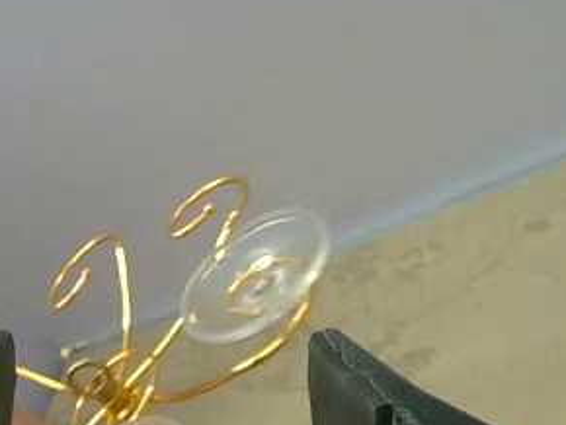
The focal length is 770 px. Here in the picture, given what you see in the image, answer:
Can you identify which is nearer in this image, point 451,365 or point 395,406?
point 395,406

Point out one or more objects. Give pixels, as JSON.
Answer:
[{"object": "wine glass rack", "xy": [118, 369]}]

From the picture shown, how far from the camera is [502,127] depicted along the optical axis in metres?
0.802

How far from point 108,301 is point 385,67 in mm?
528

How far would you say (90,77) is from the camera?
81.6 centimetres

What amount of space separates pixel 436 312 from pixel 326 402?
0.623 metres

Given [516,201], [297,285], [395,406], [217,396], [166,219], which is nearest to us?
[395,406]

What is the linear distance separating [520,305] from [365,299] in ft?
0.558

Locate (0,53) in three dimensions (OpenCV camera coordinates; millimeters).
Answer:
(-304, -173, 806)

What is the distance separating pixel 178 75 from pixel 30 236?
34.9 centimetres

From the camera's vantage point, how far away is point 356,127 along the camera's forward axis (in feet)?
2.693

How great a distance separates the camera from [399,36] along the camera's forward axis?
0.748 meters

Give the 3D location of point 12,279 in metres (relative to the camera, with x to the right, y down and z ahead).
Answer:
(-0.389, 0.096, 1.063)

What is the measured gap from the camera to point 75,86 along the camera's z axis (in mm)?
826

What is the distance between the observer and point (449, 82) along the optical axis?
0.776 metres

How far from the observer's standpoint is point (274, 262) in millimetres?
304

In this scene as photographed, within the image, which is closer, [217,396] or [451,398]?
[451,398]

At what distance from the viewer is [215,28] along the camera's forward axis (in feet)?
2.497
